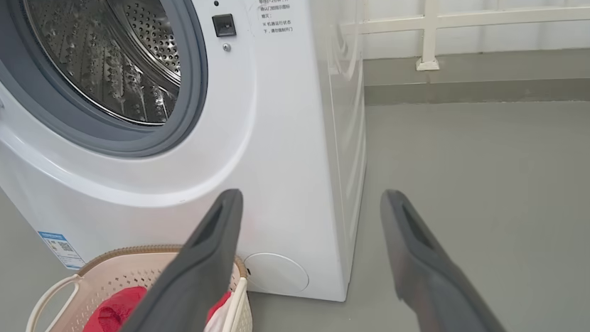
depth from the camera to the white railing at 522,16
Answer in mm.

885 mm

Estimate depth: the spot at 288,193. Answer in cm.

41.9 cm

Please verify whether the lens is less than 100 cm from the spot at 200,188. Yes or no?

yes

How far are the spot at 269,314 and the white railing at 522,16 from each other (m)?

0.962 m

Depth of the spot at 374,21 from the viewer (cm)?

95.9 cm

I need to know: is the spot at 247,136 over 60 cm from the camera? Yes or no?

no

